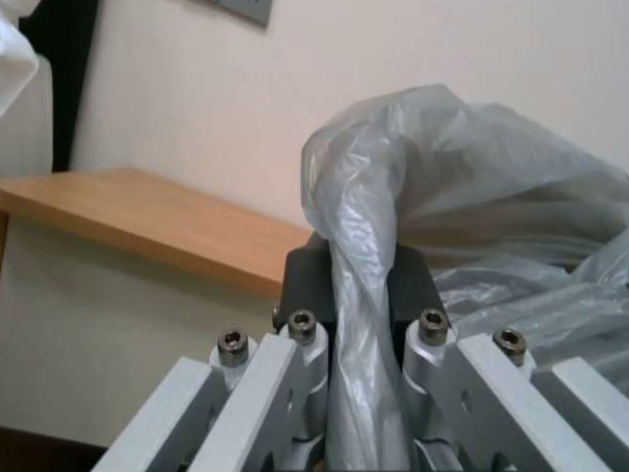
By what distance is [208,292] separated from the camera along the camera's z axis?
0.290m

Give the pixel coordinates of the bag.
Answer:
(362,215)

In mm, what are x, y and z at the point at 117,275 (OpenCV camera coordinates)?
(-158, 23, 278)

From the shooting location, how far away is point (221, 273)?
0.280 meters

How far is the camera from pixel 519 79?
2.141 ft

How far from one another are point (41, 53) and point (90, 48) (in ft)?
0.238

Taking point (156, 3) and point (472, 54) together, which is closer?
point (156, 3)

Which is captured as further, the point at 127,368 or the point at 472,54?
the point at 472,54

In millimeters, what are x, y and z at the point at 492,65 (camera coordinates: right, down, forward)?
(331, -239, 641)

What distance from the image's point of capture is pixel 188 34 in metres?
0.554

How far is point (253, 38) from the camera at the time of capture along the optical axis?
0.571 m

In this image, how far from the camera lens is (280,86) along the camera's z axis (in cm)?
58.7

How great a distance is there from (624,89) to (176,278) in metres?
0.874

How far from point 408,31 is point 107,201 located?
0.522 m

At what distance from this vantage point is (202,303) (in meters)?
0.292

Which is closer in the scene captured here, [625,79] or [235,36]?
[235,36]

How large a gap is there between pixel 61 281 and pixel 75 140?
35.4 cm

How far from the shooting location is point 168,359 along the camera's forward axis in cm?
29.4
